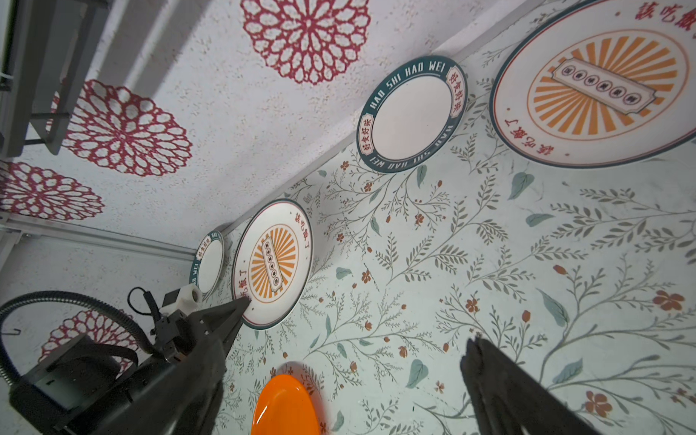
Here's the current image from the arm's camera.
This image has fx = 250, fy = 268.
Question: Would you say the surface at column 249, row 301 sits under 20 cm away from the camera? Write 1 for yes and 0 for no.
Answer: 0

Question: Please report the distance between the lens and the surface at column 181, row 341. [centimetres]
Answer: About 32.8 cm.

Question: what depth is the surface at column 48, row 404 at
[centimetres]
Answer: About 26.2 cm.

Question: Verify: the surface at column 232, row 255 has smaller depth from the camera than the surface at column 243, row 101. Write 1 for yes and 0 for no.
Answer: 0

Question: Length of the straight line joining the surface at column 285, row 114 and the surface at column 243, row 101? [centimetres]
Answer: About 7.1 cm.

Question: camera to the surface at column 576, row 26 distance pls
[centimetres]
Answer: About 26.7 cm.

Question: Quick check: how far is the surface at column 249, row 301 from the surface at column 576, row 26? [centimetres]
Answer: About 52.2 cm.

